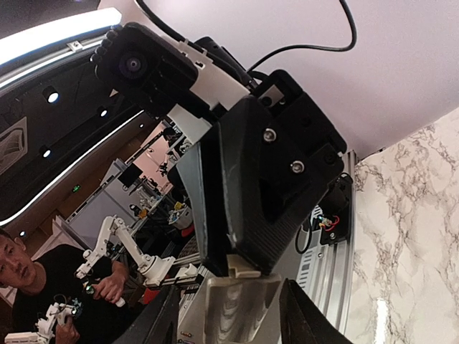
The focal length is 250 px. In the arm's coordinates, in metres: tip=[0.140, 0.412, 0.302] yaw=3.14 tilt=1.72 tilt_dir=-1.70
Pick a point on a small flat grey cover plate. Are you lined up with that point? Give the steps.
Small flat grey cover plate: at (243, 309)
Going straight down, the gripper lands: below the image
Error right in the image: about 0.009 m
Error up in the image: about -0.017 m, after correcting for the viewing angle (in raw pixels, the point is above the landing spot)
Image right, in the arm's axes = (cos(yaw), sin(yaw)) = (cos(3.14), sin(3.14)) = (-1.000, 0.002)
Image up, in the arm's axes = (-sin(yaw), cos(yaw)) = (-0.002, -1.000)
Move = error right * image right + error up * image up = 0.009 * (-1.000, 0.002) + (-0.017) * (-0.002, -1.000) = (-0.009, 0.017) m
Goal = tip + move = (0.140, 0.412) + (-0.009, 0.017) = (0.131, 0.429) m
Length of the move = sqrt((-0.009)^2 + 0.017^2) = 0.019 m
Lined up (within 0.02 m)? 0.019 < 0.02, so yes
